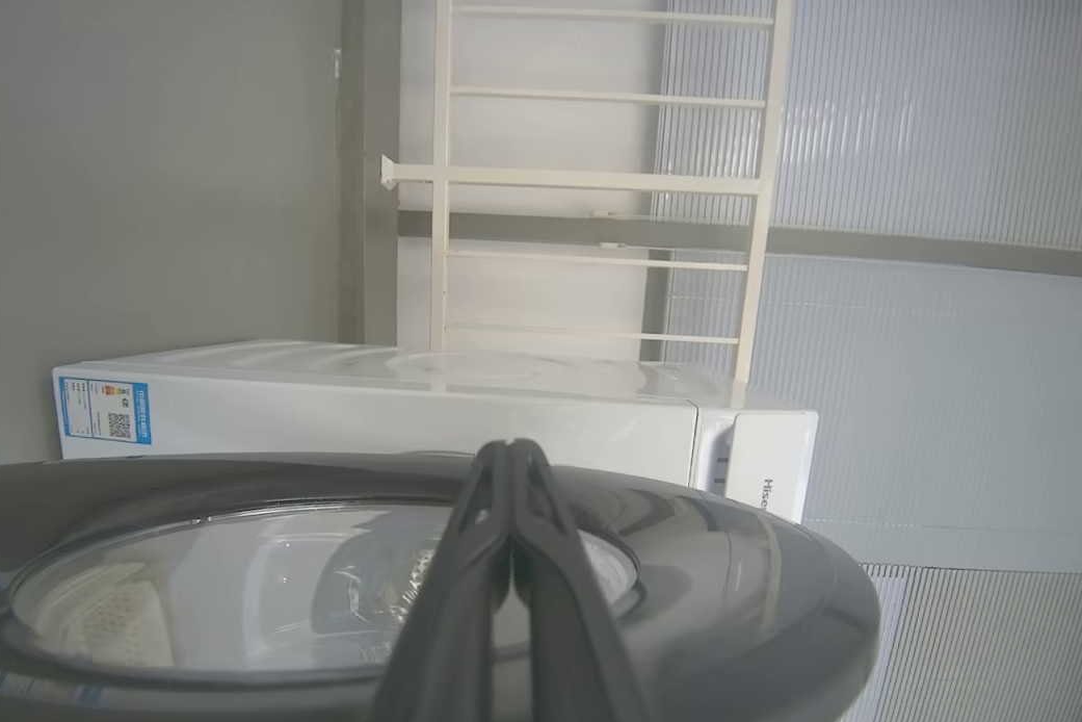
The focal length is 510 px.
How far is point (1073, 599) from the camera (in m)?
1.309
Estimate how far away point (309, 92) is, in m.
0.979
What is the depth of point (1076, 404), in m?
1.202
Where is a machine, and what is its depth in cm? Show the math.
Position in the image: (378, 405)
Endpoints: (52, 383), (813, 449)
Size in pixels = sqrt((813 - 52)**2 + (449 - 383)**2) = 764 px
Real size ~ 75.6 cm
Depth = focal length * real size / size in pixels = 510 * 75.6 / 764 = 50.5 cm
